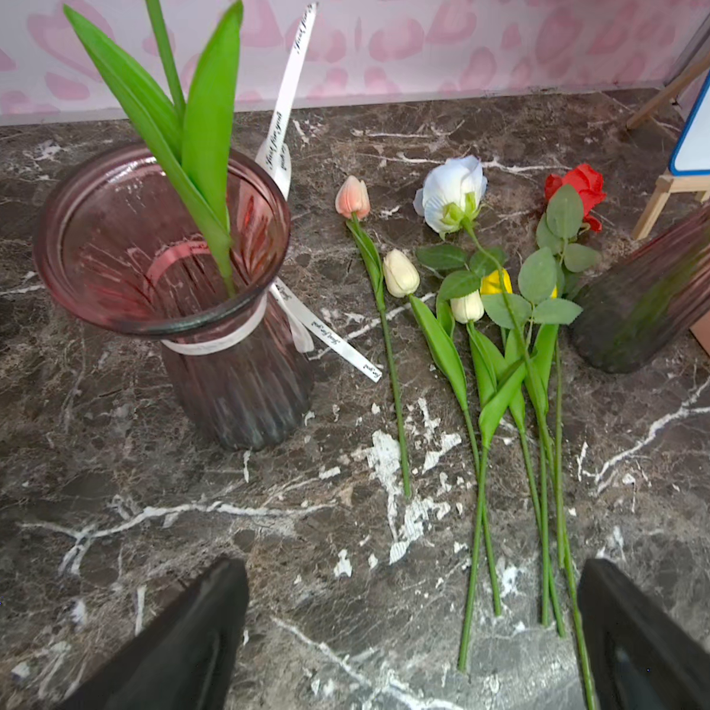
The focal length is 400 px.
[request] L/R offset to the slim leaf at (209, 109) from the tips? Round it. Reply in plain English.
[reply] That's 8 centimeters to the left.
[request] vertical offset of the slim leaf at (209, 109) from the tool axis in the gripper's frame? Round it. Reply in plain English.
[reply] Nudge it 10 centimeters up.
[request] For this image, determine the depth of the slim leaf at (209, 109). Round it. Reply in plain English.
[reply] It's about 16 centimeters away.
